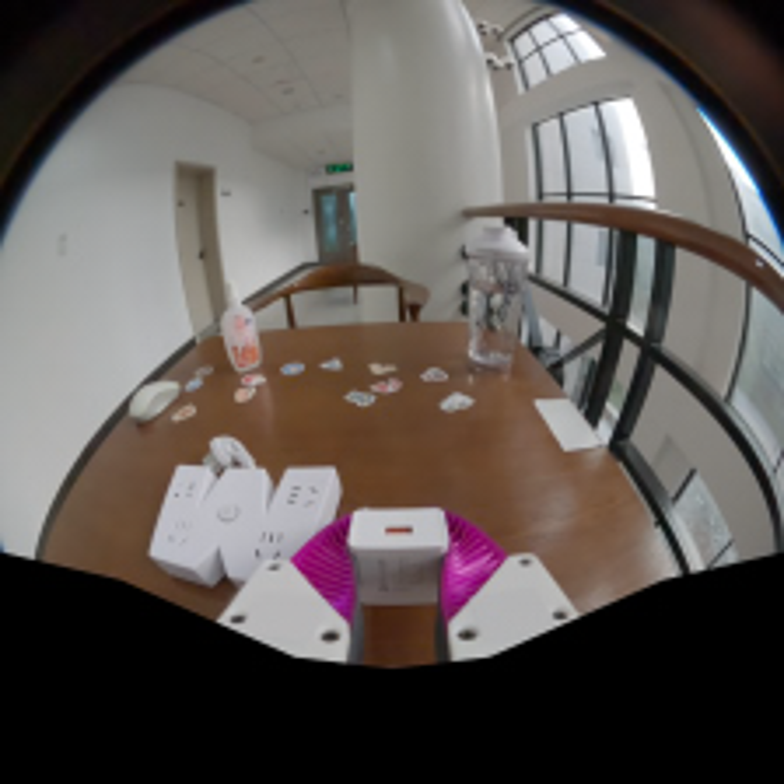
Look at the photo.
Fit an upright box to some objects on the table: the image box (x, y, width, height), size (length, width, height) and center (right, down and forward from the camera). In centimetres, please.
1. white power strip: [150, 466, 74, 118]; [10.7, 7.3, 3.3]; [-15.9, 11.2, 19.7] cm

